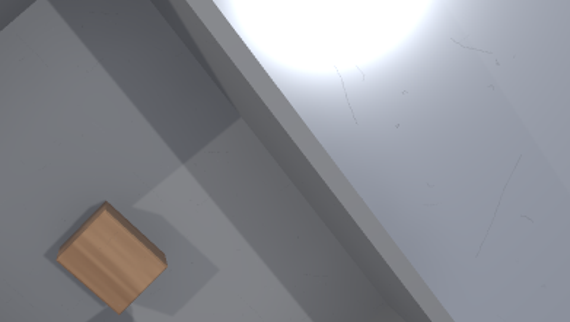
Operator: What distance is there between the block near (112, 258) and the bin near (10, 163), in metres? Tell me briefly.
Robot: Close to 0.054 m.
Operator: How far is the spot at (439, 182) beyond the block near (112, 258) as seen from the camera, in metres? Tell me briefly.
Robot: About 0.053 m further away.
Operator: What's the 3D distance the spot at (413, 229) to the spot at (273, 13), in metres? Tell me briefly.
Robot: Straight line: 0.108 m.
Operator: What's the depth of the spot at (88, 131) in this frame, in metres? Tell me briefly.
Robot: 0.225 m from the camera.
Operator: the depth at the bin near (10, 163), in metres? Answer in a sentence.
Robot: It's about 0.219 m away.
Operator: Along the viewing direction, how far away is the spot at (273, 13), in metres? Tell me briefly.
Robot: Maybe 0.241 m.
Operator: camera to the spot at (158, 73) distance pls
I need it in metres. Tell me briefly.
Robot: Approximately 0.229 m.
